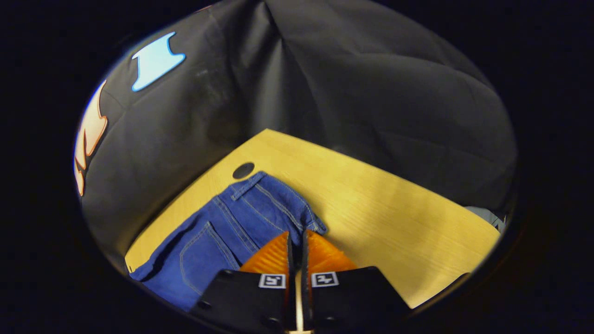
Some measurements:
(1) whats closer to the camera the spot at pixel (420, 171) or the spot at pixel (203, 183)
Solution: the spot at pixel (203, 183)
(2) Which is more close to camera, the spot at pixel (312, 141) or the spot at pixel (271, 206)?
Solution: the spot at pixel (271, 206)
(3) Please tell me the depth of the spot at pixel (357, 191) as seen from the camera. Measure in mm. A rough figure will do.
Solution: 199 mm
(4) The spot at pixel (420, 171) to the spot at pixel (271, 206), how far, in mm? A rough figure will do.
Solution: 606 mm
